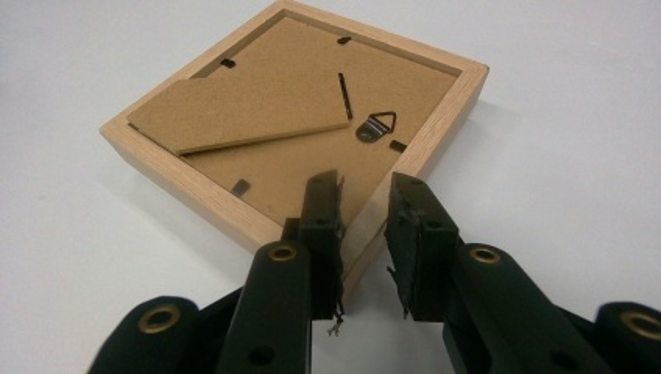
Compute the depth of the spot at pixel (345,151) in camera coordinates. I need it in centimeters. It's roughly 11.5 cm from the lens.
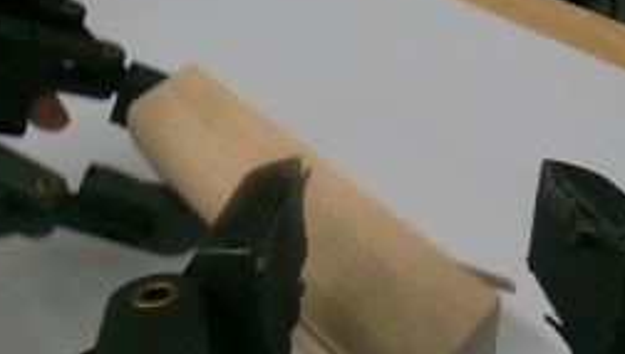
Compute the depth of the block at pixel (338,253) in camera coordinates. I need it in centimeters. It's roughly 13.2 cm from the lens.
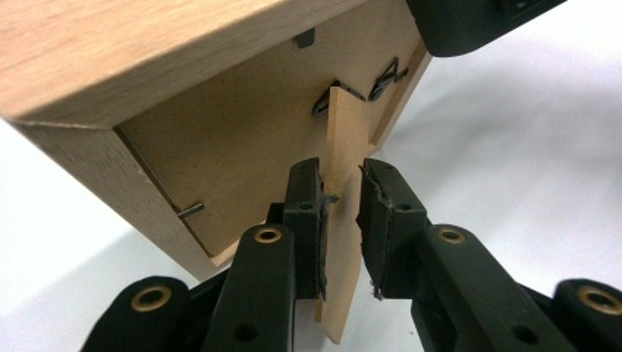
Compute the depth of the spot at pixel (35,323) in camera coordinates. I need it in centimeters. It's roughly 13.6 cm from the lens.
